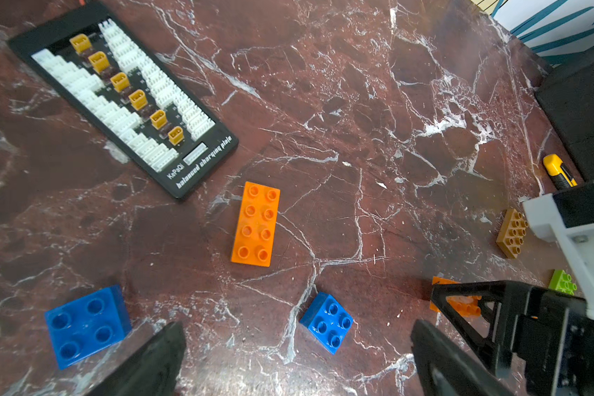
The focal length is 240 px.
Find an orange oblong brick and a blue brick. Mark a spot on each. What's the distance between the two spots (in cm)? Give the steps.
Orange oblong brick: at (255, 224), depth ≈ 19.8 cm
Blue brick: at (86, 325), depth ≈ 13.8 cm
Offset in the image plane ≈ 10.1 cm
Depth offset = 19.8 - 13.8 = 6.0 cm
Distance = √(offset in the image plane² + depth offset²) = √(10.1² + 6.0²) = 11.7 cm
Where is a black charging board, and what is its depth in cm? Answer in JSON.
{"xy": [121, 100], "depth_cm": 17.2}
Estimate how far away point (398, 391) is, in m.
0.228
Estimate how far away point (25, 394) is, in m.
0.137
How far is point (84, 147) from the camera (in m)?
0.171
